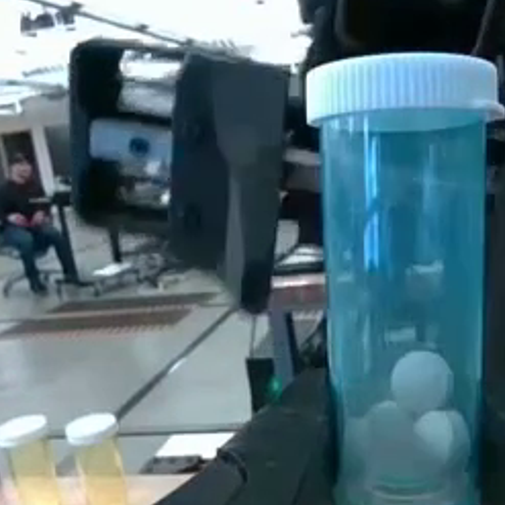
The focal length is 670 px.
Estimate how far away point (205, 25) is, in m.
5.009
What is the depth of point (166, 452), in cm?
75.9
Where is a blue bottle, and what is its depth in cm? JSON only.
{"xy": [403, 109], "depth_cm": 8.5}
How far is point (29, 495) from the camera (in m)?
0.372
